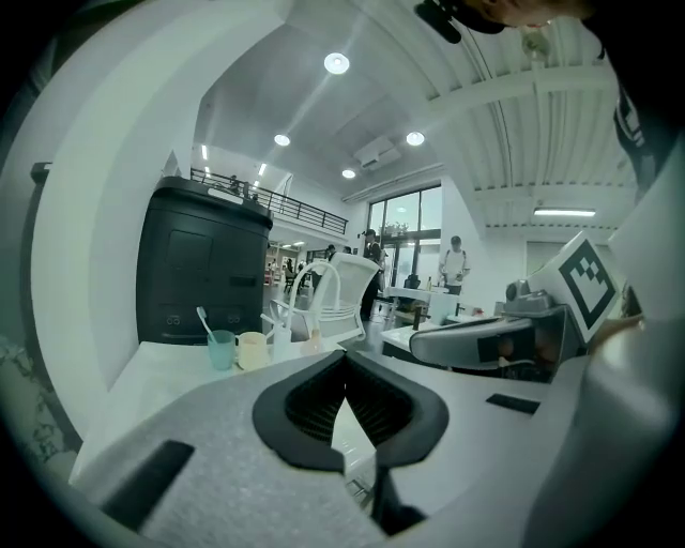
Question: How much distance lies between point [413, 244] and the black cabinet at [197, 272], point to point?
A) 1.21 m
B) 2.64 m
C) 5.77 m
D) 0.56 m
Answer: C

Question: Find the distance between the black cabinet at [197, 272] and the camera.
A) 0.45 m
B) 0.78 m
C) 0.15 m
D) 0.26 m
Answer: A

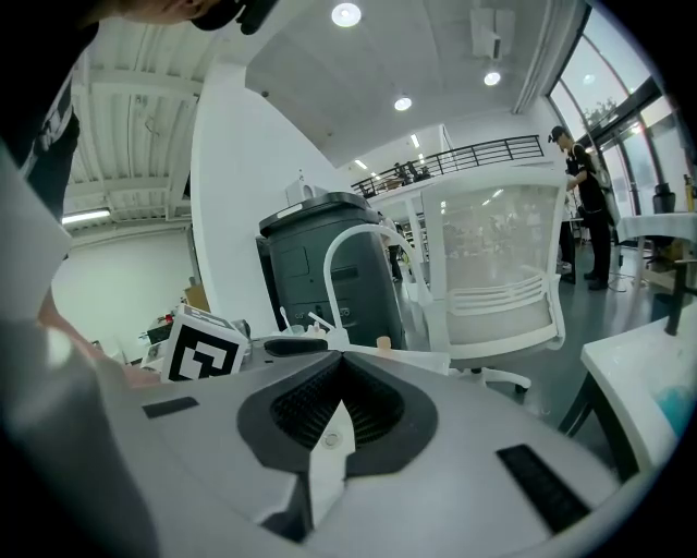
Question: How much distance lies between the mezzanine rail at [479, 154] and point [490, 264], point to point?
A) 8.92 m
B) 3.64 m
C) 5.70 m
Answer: C

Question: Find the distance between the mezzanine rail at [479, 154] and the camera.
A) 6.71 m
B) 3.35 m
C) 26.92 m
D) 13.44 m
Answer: B

